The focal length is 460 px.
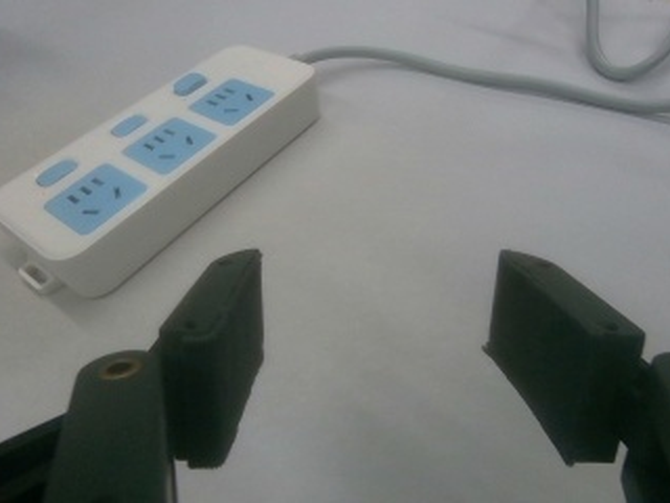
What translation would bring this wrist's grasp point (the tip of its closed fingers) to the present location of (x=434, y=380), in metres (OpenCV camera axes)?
(0.027, 0.041, 0.054)

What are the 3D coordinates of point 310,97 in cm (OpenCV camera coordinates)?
(-1.3, -8.7, 25.7)

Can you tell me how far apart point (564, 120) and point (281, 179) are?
16.2 centimetres

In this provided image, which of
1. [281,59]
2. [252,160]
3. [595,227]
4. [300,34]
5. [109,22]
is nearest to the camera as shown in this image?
[595,227]

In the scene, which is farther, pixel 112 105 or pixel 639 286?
pixel 112 105

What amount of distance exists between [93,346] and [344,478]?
0.12 m

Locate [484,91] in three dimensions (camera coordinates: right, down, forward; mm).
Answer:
(92, -99, 279)

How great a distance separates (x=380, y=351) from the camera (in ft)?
0.58

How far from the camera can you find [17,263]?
0.720ft

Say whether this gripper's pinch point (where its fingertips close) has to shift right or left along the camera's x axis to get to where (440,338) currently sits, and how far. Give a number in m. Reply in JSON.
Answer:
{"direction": "right", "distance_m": 0.032}

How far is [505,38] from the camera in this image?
31.7cm

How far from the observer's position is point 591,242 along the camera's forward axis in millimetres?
200

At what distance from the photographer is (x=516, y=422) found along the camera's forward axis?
0.15m

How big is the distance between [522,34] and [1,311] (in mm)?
354

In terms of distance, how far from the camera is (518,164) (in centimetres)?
23.6

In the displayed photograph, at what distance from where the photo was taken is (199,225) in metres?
0.23

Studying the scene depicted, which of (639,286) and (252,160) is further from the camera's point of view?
(252,160)

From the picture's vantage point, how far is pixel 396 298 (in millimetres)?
190

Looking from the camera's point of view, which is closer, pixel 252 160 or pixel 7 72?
pixel 252 160

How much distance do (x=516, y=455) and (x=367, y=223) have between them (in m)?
0.12

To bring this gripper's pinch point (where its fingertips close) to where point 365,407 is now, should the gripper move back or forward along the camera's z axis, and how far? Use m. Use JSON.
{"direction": "forward", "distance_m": 0.050}

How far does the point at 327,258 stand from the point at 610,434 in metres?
0.14

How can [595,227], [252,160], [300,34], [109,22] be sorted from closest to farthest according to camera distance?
[595,227] → [252,160] → [300,34] → [109,22]

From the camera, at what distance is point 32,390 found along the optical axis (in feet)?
0.58

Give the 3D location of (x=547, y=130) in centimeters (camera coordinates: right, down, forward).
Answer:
(11.8, -6.7, 25.0)

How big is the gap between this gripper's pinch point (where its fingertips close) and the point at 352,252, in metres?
0.10

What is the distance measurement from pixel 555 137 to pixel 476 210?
74mm
